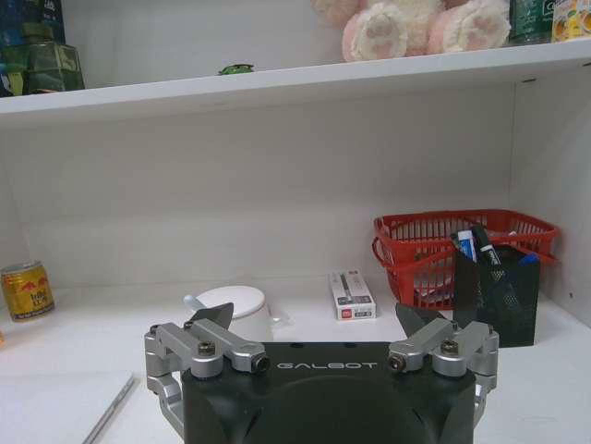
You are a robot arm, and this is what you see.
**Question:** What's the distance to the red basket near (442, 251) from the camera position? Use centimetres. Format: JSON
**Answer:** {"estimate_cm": 49.4}

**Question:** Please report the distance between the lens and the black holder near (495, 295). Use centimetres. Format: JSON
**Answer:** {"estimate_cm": 42.4}

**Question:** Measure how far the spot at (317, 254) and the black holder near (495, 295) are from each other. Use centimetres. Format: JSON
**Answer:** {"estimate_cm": 34.3}

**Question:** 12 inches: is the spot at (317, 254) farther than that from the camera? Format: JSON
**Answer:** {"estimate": true}

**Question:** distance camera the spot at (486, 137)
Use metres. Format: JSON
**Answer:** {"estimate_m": 0.633}

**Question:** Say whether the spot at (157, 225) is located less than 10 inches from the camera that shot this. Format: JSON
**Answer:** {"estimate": false}

